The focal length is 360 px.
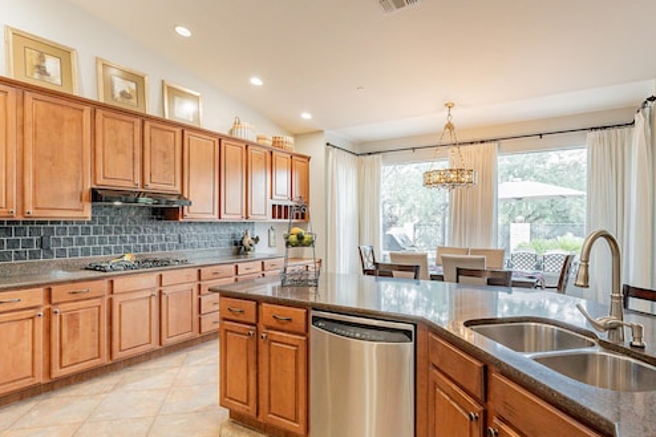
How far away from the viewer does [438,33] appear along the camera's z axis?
3312mm

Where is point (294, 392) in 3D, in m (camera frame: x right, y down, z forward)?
(-0.19, 1.01, 2.11)

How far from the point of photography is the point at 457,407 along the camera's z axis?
1.46 m

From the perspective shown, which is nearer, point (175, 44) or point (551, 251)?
point (175, 44)

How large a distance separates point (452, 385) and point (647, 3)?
3.26m

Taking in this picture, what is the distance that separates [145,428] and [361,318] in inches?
68.2

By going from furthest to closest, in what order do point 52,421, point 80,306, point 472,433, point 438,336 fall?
1. point 80,306
2. point 52,421
3. point 438,336
4. point 472,433

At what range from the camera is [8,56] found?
3.15 meters

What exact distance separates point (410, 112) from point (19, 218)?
4423mm

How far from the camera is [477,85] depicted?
4109 millimetres

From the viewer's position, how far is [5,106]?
9.46 ft

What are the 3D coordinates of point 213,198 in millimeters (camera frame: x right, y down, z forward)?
(-1404, -244, 4513)

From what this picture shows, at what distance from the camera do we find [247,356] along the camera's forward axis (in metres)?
2.29

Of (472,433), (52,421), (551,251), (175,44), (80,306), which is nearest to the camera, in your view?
(472,433)

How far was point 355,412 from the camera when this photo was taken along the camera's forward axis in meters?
1.87

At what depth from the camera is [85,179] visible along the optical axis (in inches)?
132

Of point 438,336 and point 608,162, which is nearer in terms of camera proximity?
point 438,336

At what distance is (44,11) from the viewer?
3.43 metres

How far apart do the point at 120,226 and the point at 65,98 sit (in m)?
1.35

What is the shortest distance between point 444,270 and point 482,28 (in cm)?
232

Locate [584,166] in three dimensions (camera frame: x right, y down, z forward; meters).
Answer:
(3.58, -0.72, 4.98)

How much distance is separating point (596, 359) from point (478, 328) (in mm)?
449

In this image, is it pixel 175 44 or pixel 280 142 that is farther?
pixel 280 142
